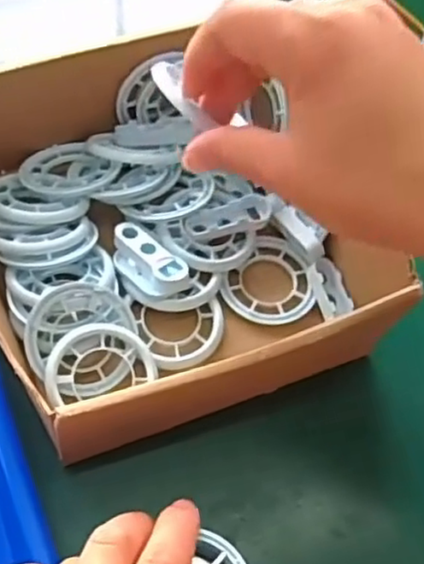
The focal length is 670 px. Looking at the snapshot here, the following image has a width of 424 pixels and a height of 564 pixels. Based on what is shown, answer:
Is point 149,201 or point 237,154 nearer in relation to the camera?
point 237,154

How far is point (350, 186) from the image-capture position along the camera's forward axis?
0.248m

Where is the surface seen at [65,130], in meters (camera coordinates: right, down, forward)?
(-0.086, -0.086, 0.401)

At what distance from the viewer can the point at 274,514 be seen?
0.323 metres

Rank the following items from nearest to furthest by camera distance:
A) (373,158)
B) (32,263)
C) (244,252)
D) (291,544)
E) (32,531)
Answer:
1. (373,158)
2. (32,531)
3. (291,544)
4. (32,263)
5. (244,252)

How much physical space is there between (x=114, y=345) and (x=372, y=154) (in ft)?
0.558

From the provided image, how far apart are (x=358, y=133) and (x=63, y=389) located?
18.4 centimetres

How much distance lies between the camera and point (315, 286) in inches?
15.09

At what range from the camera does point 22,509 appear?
0.283 meters

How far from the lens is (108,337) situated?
345 mm

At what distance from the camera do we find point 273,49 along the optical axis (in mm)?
257

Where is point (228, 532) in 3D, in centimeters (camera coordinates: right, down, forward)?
(0.8, 12.4, 31.4)

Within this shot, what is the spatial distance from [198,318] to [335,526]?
0.131 m

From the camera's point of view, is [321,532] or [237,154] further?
[321,532]

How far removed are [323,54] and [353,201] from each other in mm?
50

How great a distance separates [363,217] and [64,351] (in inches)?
6.41

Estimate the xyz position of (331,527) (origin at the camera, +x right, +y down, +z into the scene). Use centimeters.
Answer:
(6.0, 12.5, 32.4)

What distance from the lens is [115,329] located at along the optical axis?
0.341m

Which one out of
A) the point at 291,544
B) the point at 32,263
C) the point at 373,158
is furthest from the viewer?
the point at 32,263

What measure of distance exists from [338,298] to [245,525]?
5.51 inches

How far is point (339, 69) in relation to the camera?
9.48 inches

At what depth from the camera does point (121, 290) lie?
1.195 ft

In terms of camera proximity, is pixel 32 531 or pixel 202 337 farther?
pixel 202 337
